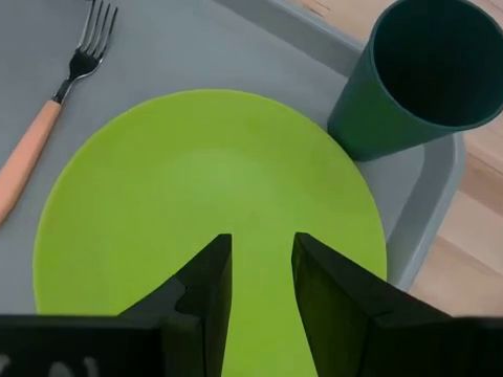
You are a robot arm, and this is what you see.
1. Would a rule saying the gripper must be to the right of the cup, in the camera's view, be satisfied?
No.
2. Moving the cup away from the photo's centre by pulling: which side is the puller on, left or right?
Right.
